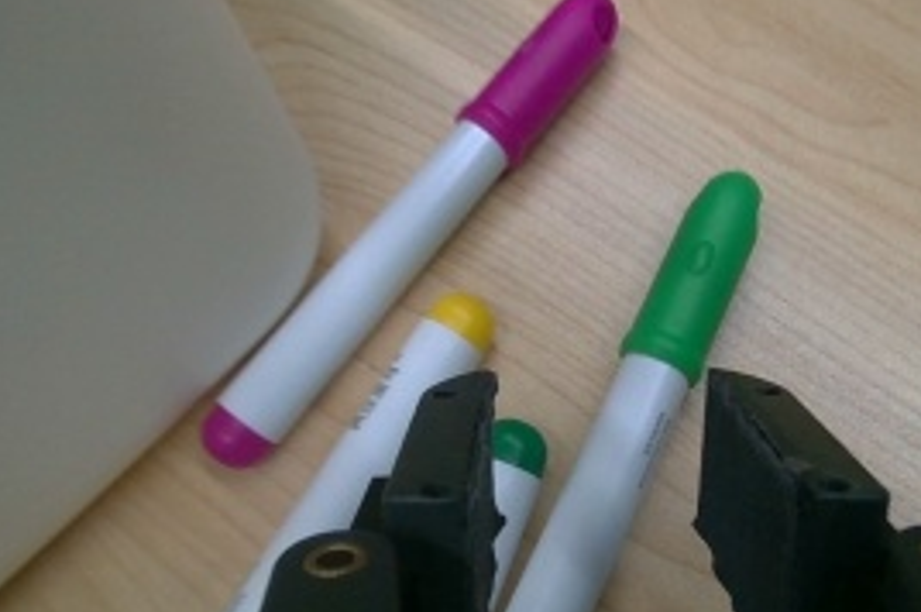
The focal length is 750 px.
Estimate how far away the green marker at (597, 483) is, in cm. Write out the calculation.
True span ≈ 1.4 cm
Opposite edges: (571, 471), (640, 502)
Span in the image = √((640 − 571)² + (502 − 471)²) = 76 px
Depth = focal length × true span ÷ span in the image = 750 × 1.4 ÷ 76 = 13.8 cm
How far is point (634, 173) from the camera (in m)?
0.174
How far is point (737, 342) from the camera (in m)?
0.161
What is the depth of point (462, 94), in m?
0.184
